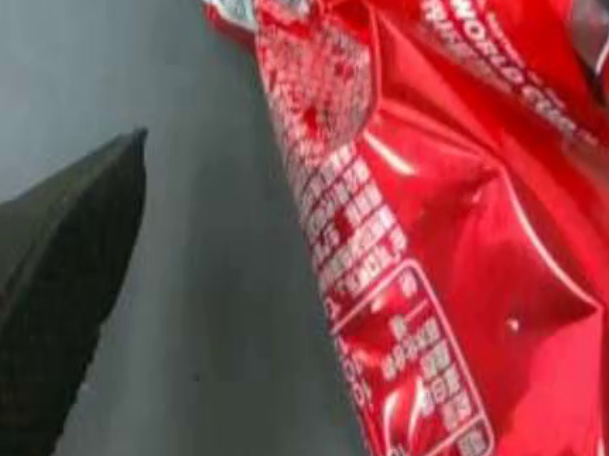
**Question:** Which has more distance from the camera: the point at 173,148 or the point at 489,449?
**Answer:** point at 173,148

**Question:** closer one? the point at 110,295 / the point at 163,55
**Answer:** point at 110,295

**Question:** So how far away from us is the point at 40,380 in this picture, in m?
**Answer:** 0.092

